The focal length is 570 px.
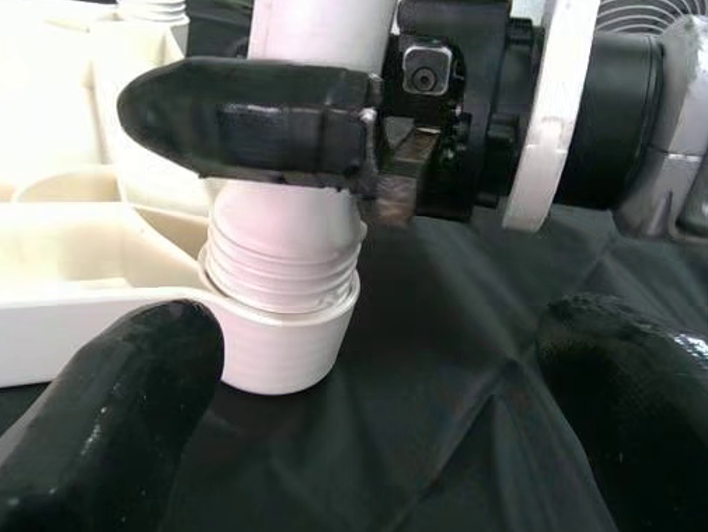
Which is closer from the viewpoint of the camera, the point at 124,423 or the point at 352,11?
the point at 124,423

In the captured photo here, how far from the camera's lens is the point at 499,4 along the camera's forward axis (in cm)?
12.7

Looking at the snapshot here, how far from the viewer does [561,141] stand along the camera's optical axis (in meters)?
0.12

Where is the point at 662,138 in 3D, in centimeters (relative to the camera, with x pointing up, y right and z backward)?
(2.7, 6.6, -12.7)

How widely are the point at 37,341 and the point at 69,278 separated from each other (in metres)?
0.03

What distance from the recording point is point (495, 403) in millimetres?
205

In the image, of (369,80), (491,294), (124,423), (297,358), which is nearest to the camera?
(124,423)

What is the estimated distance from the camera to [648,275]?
0.31m

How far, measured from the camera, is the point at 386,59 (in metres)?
0.13

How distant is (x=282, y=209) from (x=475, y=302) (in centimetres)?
13.5

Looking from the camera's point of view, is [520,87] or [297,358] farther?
[297,358]

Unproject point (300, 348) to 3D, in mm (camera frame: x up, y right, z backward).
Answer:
(-26, -17, -177)

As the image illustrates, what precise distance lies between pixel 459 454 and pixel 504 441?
19 mm

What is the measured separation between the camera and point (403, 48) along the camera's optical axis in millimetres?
128

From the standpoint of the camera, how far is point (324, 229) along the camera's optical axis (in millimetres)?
157

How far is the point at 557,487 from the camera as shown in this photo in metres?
0.18

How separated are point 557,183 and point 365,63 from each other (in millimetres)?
50

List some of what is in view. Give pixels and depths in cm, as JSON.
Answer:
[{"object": "ribbed collar", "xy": [282, 274], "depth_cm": 16.3}]
